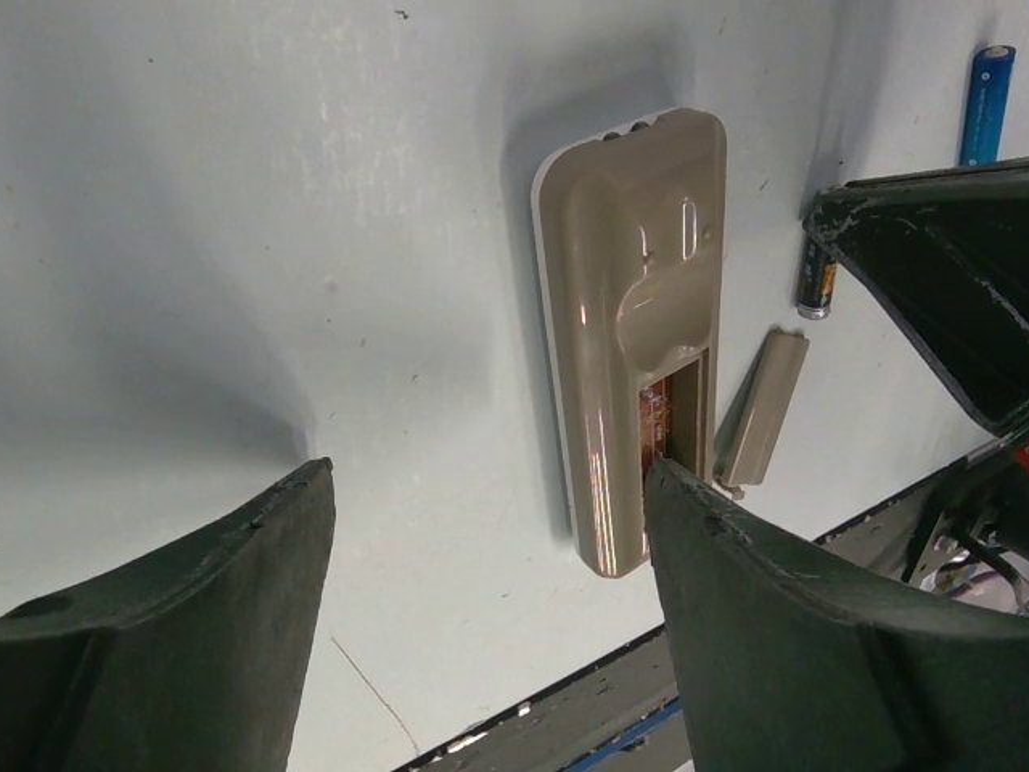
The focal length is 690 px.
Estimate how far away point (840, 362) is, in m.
0.266
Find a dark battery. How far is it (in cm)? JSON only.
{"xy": [815, 261], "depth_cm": 21.8}
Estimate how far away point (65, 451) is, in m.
0.123
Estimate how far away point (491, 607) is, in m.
0.214
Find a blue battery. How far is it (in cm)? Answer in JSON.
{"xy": [991, 68], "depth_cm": 22.1}
